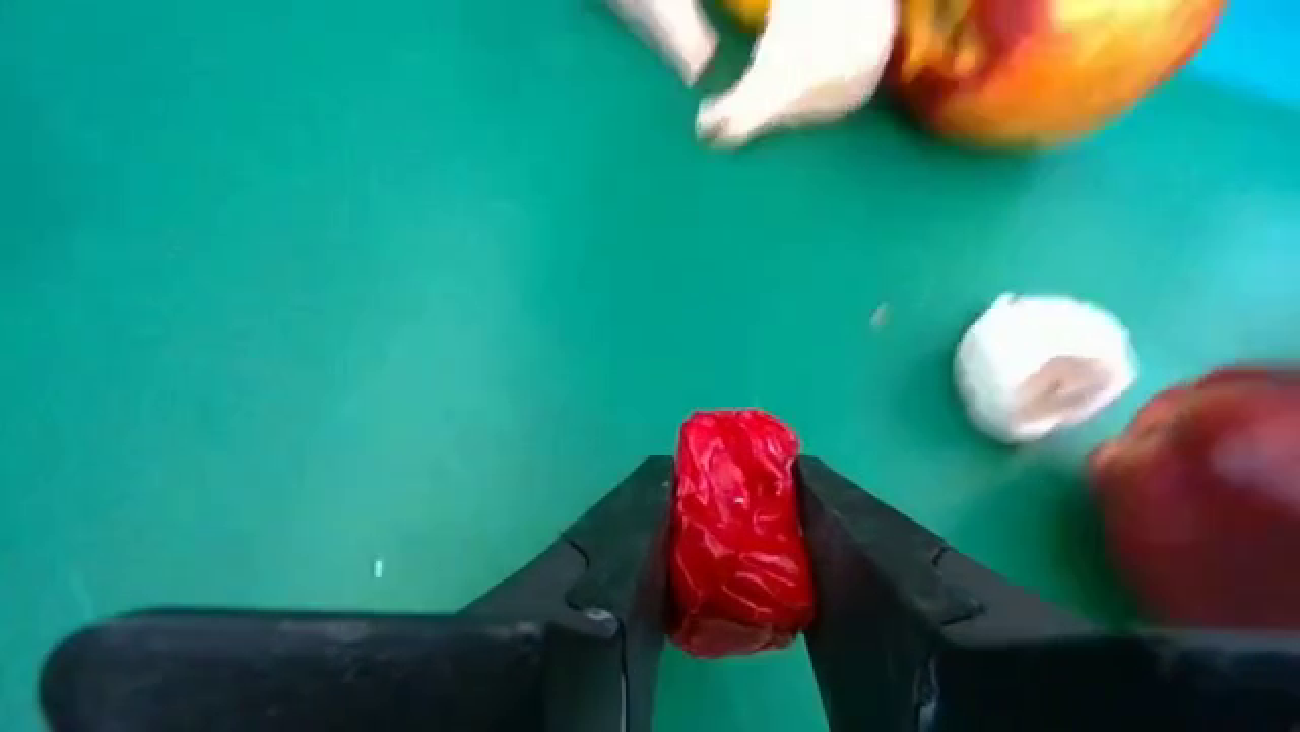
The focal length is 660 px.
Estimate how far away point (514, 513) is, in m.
0.12
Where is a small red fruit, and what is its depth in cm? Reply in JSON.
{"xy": [740, 523], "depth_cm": 8.9}
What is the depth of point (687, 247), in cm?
15.8
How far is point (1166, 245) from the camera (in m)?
0.21
